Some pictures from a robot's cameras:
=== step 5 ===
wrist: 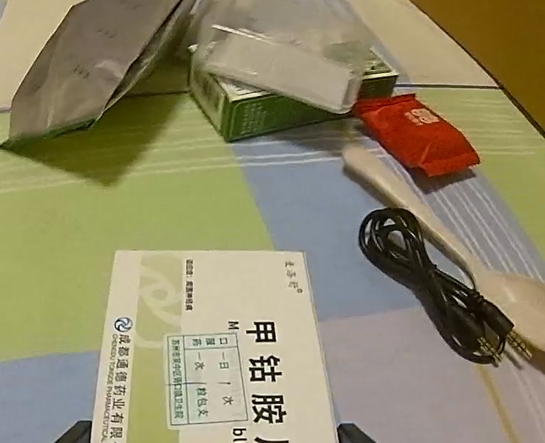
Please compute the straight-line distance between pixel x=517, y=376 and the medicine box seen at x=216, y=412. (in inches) It's about 5.5 inches.
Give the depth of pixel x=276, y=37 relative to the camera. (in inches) The camera is 11.9 inches from pixel x=276, y=37.
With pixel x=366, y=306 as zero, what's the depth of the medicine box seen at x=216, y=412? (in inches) About -3.2 inches.
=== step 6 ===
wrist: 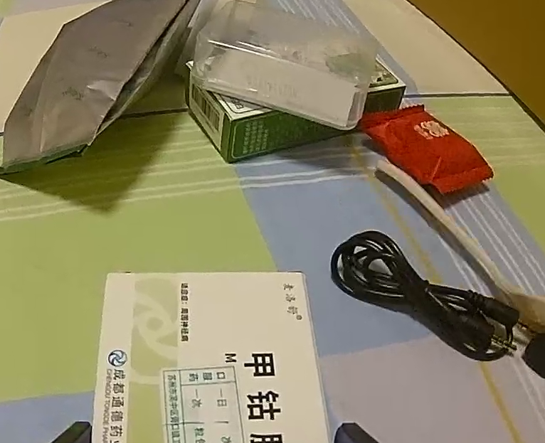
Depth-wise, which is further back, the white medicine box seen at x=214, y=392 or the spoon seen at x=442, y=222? The spoon, by depth.
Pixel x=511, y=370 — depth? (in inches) Estimated at 7.9 inches.
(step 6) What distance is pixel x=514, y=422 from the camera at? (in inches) Roughly 7.2 inches.
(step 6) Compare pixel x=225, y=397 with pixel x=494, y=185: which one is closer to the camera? Pixel x=225, y=397, I think.
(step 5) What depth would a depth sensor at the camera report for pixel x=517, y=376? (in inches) Its depth is about 8.1 inches.
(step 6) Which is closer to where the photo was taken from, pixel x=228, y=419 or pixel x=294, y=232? Looks like pixel x=228, y=419.
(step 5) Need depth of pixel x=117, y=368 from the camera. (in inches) It's about 5.6 inches away.
